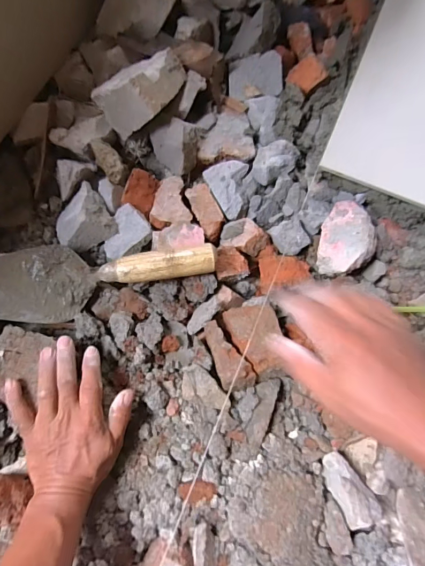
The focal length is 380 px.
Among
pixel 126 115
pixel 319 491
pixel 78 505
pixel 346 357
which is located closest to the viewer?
pixel 346 357

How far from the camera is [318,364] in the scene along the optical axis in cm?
28.4

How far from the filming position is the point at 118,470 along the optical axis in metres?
0.422

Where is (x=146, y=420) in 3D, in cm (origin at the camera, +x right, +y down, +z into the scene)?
(-7.5, 15.6, 43.4)

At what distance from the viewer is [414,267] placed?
1.556 ft

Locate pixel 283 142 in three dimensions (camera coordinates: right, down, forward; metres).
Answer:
(0.090, -0.177, 0.481)

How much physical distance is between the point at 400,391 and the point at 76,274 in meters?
0.360

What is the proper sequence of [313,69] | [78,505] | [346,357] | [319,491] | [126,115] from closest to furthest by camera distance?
[346,357] → [78,505] → [319,491] → [126,115] → [313,69]

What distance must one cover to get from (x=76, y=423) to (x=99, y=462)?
4.5 centimetres

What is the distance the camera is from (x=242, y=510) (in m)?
0.390

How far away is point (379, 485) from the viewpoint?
1.365 feet

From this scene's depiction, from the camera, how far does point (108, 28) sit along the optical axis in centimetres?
52.5

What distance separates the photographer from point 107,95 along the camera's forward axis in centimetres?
45.2

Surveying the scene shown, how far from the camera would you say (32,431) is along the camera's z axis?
1.246ft

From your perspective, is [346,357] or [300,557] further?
[300,557]

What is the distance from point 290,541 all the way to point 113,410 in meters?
0.220

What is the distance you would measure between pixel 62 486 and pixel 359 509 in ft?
0.977

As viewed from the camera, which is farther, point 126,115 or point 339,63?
point 339,63

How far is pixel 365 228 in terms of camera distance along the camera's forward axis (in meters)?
0.468

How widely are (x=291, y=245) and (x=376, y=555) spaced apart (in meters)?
0.348

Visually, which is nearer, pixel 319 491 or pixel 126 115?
pixel 319 491

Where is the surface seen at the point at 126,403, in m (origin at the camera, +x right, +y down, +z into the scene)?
(-0.091, 0.127, 0.400)

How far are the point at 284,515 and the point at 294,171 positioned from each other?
41.0 cm
